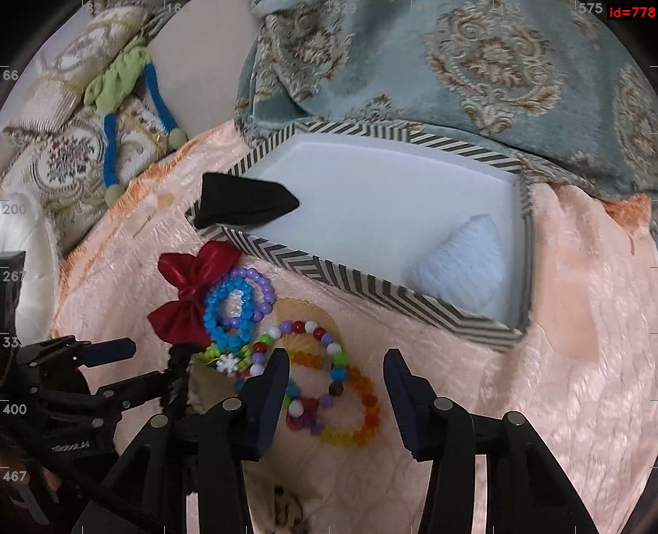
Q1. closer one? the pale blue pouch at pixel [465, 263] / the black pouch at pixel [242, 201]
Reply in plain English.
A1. Checking the pale blue pouch at pixel [465, 263] against the black pouch at pixel [242, 201], the one with less depth is the pale blue pouch.

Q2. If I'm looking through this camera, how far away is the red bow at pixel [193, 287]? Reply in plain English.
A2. In this image, the depth of the red bow at pixel [193, 287] is roughly 19.4 cm.

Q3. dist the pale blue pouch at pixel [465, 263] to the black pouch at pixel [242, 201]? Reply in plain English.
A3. The 3D distance between the pale blue pouch at pixel [465, 263] and the black pouch at pixel [242, 201] comes to 19.8 cm.

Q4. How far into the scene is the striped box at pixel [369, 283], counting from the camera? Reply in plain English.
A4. The picture puts the striped box at pixel [369, 283] at a depth of 16.1 cm.

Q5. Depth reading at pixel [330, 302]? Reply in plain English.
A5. The estimated depth of pixel [330, 302] from the camera is 19.2 cm.

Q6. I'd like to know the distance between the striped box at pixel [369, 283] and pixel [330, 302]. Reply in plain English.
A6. Straight-line distance, the striped box at pixel [369, 283] to pixel [330, 302]: 4.2 cm.

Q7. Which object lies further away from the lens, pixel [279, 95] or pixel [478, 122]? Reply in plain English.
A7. As for pixel [279, 95] and pixel [478, 122], the farther away is pixel [279, 95].

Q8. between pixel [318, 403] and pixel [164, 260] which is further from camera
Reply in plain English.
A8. In this photo, of pixel [318, 403] and pixel [164, 260], the more distant one is pixel [164, 260].

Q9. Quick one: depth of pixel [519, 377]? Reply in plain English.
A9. The camera sees pixel [519, 377] at a depth of 12.1 cm.

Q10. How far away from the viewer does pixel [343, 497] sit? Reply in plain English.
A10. The camera's distance to pixel [343, 497] comes out to 11.0 cm.

